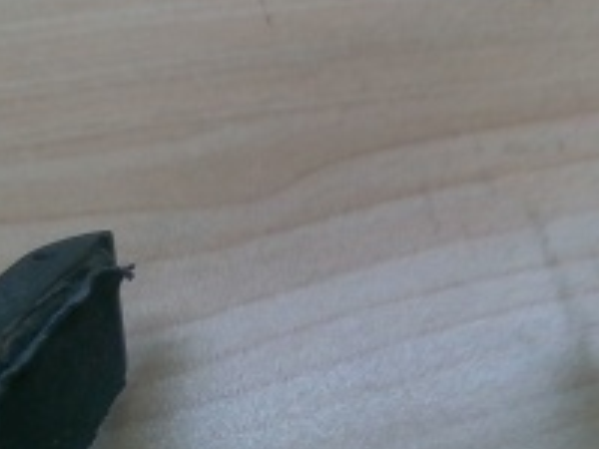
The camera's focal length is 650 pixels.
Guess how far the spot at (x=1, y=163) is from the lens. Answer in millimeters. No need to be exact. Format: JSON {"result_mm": 129}
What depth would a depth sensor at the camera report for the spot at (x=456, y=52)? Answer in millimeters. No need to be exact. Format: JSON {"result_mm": 142}
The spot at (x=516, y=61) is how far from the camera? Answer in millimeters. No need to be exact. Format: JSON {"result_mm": 141}
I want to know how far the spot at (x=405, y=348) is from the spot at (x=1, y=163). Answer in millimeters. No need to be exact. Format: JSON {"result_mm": 85}
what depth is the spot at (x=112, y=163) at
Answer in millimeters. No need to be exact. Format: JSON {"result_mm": 129}
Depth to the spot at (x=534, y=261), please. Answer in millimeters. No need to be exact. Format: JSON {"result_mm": 119}
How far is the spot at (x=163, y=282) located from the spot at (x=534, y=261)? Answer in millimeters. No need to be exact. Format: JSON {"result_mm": 68}
